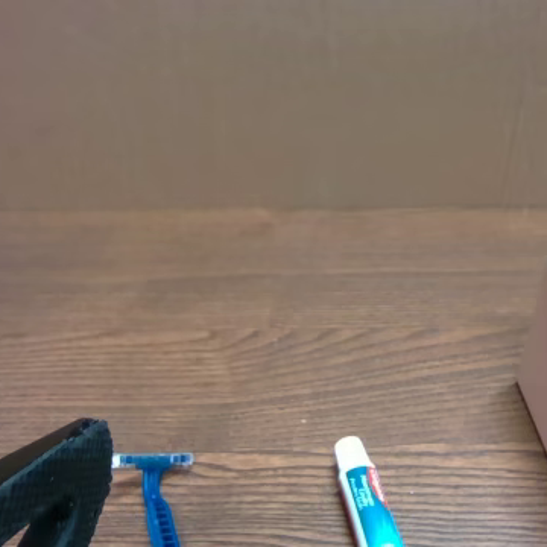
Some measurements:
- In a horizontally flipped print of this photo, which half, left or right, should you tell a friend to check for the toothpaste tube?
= left
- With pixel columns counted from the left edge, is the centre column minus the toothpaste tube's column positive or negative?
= negative
